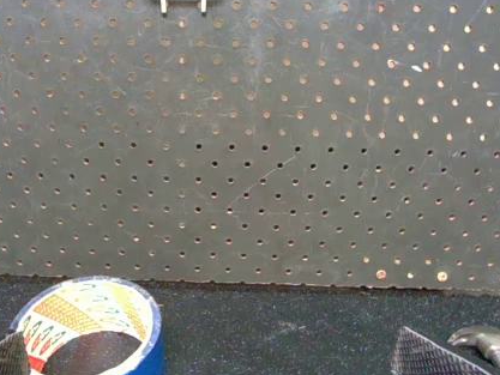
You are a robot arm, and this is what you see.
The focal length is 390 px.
Which way in the image, up or down, should the robot move the tape roll near x=89, y=306 to put it at the pegboard near x=318, y=139?

Up.

which direction does the pegboard near x=318, y=139 need to be dragged to reach the hammer near x=489, y=338, right or left?

Right.

Does the tape roll near x=89, y=306 need moving right or left to be centred horizontally in the frame?

Right.

Is the pegboard near x=318, y=139 located up or down from the hammer near x=489, y=338, as seen in the picture?

Up.

